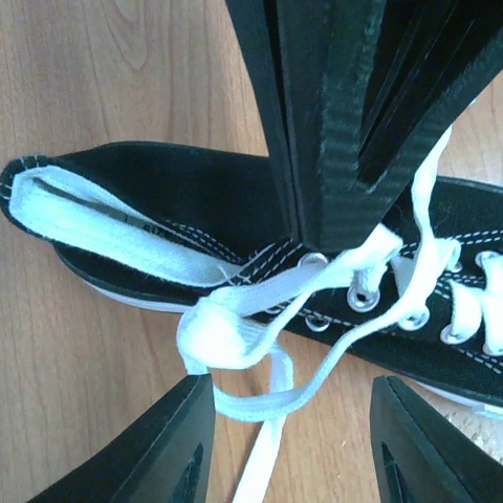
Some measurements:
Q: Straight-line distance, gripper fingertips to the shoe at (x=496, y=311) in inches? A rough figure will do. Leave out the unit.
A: 3
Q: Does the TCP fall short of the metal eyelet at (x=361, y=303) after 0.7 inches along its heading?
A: Yes.
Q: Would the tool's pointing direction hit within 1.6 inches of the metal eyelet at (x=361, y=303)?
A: Yes.
